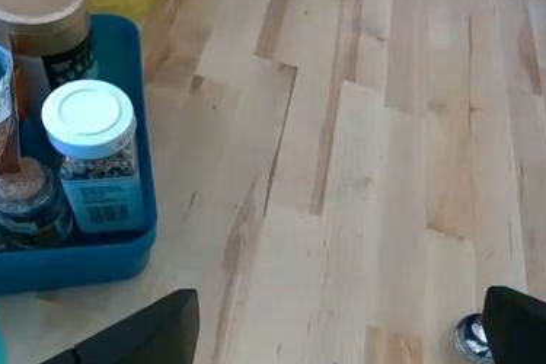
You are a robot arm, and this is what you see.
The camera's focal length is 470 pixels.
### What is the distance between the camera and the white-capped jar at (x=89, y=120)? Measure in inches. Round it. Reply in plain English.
Judging by eye, the white-capped jar at (x=89, y=120) is 10in from the camera.

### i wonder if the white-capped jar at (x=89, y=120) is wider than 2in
no

